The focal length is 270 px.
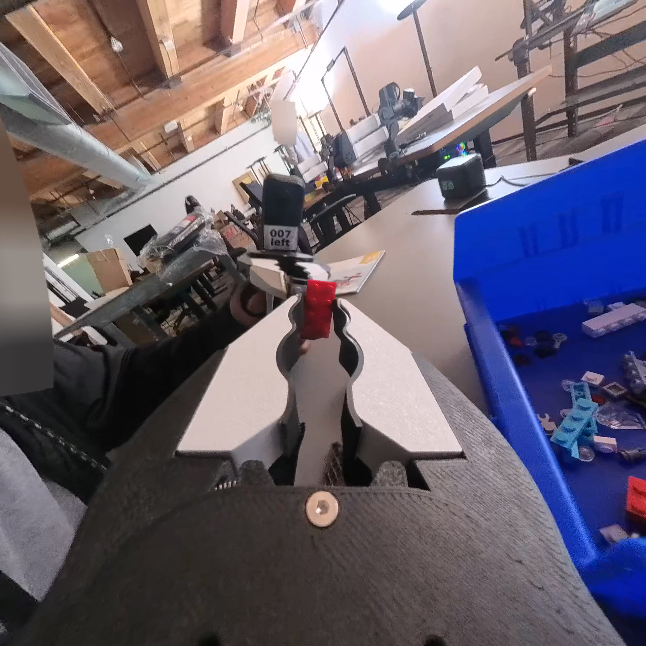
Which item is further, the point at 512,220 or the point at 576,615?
the point at 512,220

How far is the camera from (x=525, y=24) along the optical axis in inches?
82.42

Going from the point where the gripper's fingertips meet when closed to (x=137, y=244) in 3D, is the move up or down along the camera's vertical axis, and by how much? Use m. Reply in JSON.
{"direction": "up", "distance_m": 1.042}

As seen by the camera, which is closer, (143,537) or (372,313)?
(143,537)

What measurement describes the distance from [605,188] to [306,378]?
0.290 meters

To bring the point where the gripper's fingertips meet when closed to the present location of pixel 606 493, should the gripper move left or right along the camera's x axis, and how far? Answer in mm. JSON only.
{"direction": "right", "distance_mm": 136}

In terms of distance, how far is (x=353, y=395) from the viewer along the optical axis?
0.078 metres

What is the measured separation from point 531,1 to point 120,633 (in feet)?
11.065

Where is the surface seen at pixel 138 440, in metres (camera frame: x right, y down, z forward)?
(-0.044, 0.028, 0.065)

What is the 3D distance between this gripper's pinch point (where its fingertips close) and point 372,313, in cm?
21.2

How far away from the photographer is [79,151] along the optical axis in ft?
10.921

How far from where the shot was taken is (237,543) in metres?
0.046

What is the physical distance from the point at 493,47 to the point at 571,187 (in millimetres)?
4308

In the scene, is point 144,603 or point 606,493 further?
point 606,493

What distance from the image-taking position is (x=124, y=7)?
10.039 feet

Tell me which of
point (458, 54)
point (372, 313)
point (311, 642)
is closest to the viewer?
point (311, 642)

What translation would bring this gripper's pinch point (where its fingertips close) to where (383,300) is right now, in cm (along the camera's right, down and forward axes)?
(8.3, -1.6, 21.4)

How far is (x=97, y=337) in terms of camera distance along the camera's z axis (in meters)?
2.683

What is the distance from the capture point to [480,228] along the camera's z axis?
21.1 cm

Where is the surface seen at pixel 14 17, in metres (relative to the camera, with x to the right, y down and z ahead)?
(-2.602, -2.576, 2.284)

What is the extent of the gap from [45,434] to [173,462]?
0.962 ft

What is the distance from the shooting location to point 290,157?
9.422 ft

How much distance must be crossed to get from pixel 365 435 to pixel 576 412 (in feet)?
0.493

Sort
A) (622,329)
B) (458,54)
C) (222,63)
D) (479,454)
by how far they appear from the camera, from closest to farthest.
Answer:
(479,454), (622,329), (458,54), (222,63)

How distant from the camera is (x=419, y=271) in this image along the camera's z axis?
0.380m

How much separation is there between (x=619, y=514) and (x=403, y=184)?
1.410 metres

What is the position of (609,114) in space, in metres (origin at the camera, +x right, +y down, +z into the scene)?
(2.646, -1.928, 2.506)
